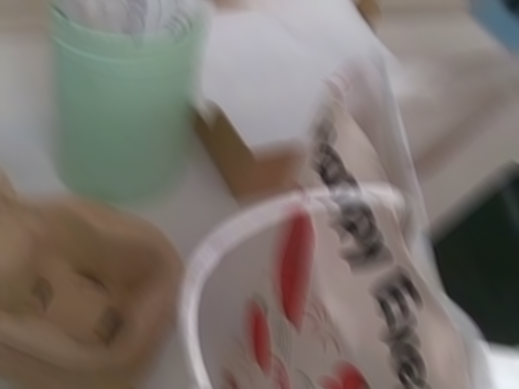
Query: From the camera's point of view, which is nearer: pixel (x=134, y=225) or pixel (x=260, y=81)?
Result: Pretty sure it's pixel (x=134, y=225).
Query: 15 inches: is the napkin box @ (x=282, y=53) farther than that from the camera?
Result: yes
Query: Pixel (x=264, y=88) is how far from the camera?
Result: The depth is 24.0 inches.
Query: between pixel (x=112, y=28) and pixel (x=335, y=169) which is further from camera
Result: Pixel (x=112, y=28) is the more distant one.
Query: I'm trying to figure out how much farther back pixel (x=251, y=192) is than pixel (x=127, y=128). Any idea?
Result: By about 3.1 inches.
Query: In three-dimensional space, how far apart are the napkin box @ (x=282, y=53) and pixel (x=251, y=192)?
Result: Best guess: 5.7 inches.
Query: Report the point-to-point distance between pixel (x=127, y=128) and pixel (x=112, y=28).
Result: It's about 3.1 inches.
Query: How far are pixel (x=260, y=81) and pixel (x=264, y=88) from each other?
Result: 0.4 inches
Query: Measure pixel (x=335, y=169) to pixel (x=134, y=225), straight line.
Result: Close to 7.7 inches.
